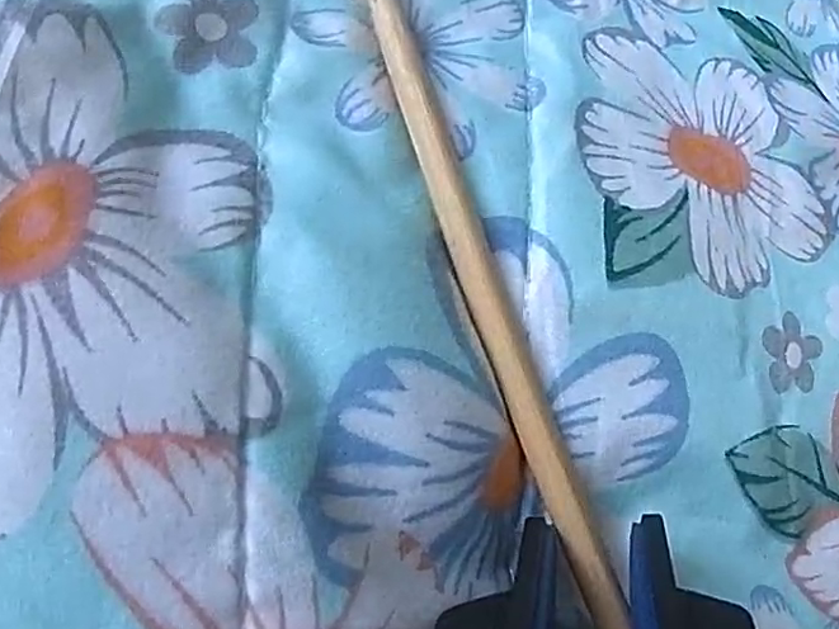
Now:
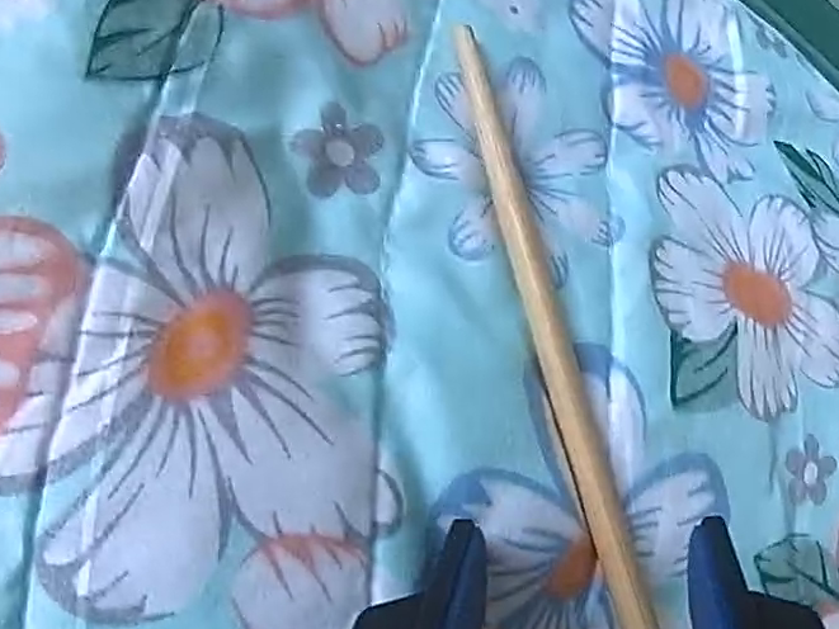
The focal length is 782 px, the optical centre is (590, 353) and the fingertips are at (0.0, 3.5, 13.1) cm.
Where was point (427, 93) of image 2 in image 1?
out of view
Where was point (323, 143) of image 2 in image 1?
[190, 18]
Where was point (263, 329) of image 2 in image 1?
[108, 200]
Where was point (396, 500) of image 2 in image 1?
[273, 390]
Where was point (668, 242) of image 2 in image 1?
[598, 105]
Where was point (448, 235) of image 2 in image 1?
[335, 105]
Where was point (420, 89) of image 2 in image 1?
out of view
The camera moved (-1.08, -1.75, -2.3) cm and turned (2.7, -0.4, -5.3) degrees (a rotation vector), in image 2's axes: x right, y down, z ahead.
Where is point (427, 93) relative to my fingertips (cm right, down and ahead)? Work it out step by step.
Match in image 1: out of view, so can't triangulate
Estimated depth ≈ 15.0 cm
Right of the camera ≈ -3.3 cm
Down from the camera ≈ -5.3 cm
From the fingertips = (right, down, depth) - fingertips = (-3.3, -5.3, 15.0) - (0.0, 3.5, 13.1) = (-3.3, -8.8, 1.9) cm
If I closed now, would that point be between the fingertips? no
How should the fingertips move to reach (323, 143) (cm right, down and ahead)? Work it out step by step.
Match in image 1: (190, 18)
Lens distortion: too large to triangulate
Estimated depth ≈ 12.9 cm
Right of the camera ≈ -4.7 cm
Down from the camera ≈ -3.7 cm
From the fingertips = (right, down, depth) - fingertips = (-4.7, -3.7, 12.9) - (0.0, 3.5, 13.1) = (-4.7, -7.2, -0.2) cm
If I closed now, would that point be between the fingertips? no
